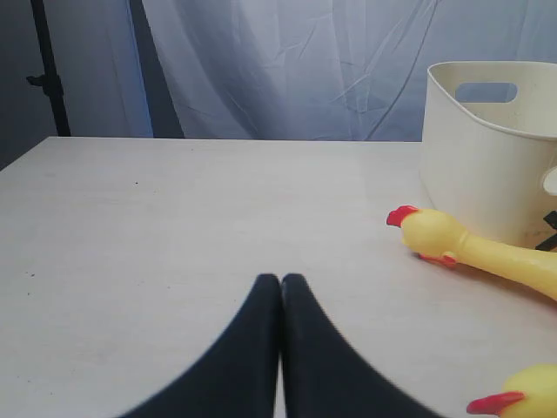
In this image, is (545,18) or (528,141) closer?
(528,141)

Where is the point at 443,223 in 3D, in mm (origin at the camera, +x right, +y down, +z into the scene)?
(158, 32, 409)

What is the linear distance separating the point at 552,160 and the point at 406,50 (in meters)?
0.511

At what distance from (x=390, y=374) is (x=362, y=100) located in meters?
0.637

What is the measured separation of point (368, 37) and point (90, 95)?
645mm

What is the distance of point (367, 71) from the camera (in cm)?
84.3

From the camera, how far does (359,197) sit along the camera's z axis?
0.557 metres

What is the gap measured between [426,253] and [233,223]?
0.216 meters

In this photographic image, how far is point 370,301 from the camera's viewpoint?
1.281 ft

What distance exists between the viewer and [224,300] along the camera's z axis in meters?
0.395

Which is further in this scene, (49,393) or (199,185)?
(199,185)

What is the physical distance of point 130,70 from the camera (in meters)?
1.001

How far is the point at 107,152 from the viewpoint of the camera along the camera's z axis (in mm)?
684

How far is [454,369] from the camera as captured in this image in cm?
32.7

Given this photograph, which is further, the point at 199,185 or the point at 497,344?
the point at 199,185

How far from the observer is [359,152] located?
2.223 feet

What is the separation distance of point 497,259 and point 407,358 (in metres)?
0.126

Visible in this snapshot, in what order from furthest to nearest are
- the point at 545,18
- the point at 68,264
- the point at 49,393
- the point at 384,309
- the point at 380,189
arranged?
the point at 545,18 > the point at 380,189 > the point at 68,264 > the point at 384,309 > the point at 49,393

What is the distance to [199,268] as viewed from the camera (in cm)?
43.5

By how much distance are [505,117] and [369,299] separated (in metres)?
0.350

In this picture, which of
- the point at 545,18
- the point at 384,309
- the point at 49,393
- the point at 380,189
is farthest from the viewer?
the point at 545,18

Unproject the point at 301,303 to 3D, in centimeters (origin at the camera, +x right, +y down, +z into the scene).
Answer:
(0.6, 2.6, 9.8)

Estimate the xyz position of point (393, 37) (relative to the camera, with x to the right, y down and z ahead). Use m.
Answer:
(0.220, -0.285, 0.810)
